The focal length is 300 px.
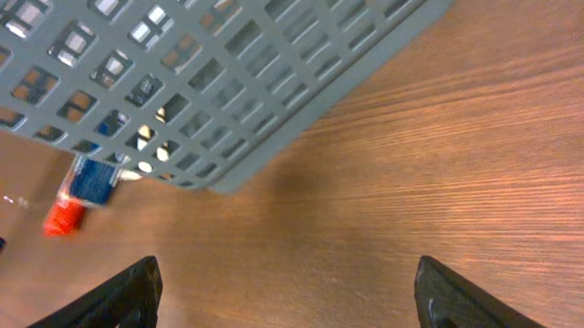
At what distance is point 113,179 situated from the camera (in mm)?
503

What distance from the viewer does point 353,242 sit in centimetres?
22.0

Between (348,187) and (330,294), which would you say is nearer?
(330,294)

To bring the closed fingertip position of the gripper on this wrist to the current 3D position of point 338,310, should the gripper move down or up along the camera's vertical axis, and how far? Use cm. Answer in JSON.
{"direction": "down", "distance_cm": 6.7}

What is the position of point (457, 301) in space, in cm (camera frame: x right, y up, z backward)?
(4.1, -3.3, -7.1)

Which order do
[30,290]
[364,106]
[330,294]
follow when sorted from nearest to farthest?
[330,294], [364,106], [30,290]

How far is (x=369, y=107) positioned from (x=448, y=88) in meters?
0.065

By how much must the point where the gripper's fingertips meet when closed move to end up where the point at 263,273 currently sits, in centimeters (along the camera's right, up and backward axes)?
(-2.2, -6.0, -15.8)

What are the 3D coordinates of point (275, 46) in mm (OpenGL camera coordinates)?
(-10, 85, -217)

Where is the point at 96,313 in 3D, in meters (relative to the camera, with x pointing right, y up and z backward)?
(-0.042, -0.033, -0.064)

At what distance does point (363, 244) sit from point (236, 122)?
143mm

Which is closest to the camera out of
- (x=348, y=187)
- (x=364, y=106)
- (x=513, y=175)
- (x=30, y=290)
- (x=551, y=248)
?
(x=551, y=248)

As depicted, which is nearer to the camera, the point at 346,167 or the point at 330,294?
the point at 330,294

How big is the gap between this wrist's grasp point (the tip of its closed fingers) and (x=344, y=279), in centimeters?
13.2

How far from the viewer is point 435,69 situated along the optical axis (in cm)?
24.7

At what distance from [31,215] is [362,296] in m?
0.840

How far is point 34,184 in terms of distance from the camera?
2.672 feet

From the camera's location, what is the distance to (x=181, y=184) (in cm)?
29.2

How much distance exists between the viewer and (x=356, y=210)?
23.0cm

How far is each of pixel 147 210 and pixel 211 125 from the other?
0.762ft

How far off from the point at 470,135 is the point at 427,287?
0.159 metres

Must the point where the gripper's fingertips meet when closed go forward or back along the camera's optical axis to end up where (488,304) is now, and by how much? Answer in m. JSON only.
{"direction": "back", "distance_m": 0.031}

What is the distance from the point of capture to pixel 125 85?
195 mm

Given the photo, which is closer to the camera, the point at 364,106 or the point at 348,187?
the point at 348,187

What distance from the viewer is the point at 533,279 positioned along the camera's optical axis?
0.507ft

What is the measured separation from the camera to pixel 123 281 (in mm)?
75

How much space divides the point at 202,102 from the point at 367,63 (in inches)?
6.02
